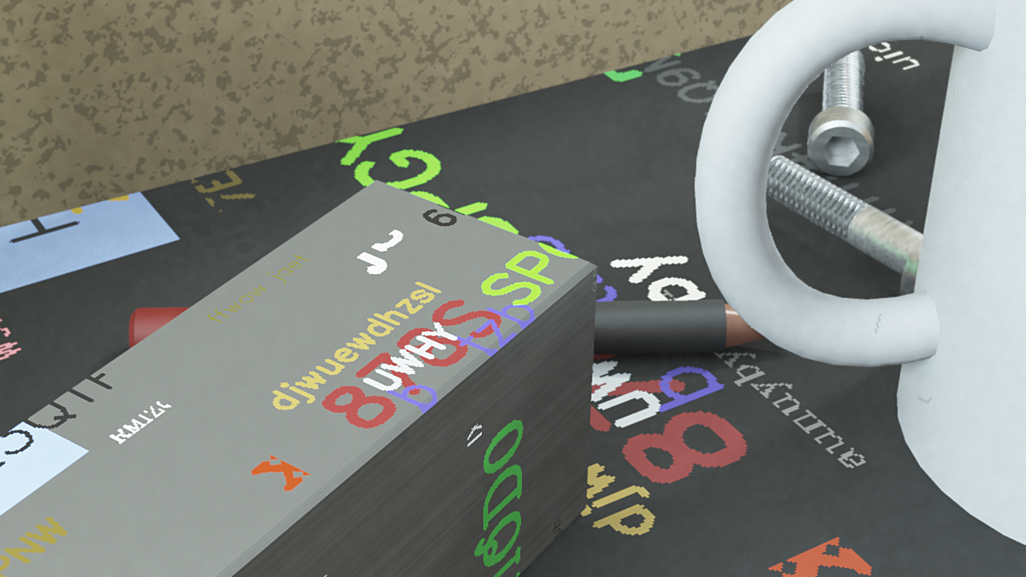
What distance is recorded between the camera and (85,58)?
0.326 meters

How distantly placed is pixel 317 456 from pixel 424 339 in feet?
0.084

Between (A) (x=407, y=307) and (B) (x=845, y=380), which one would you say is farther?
(B) (x=845, y=380)

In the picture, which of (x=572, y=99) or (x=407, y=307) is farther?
(x=572, y=99)

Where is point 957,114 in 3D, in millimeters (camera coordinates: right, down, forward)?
(62, -24, 258)

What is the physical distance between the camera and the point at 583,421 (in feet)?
0.861

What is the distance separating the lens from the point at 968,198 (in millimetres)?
256

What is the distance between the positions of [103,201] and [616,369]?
0.105 meters

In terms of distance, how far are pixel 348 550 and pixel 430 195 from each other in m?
0.136

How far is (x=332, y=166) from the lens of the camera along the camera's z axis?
35.4cm

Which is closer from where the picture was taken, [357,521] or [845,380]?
[357,521]

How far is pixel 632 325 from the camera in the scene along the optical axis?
0.301 metres

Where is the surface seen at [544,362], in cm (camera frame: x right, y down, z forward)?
(0.4, 1.0, 24.6)

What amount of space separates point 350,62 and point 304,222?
0.118 ft

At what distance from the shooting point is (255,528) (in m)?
0.204

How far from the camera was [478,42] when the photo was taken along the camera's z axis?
0.367m

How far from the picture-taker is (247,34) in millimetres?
340
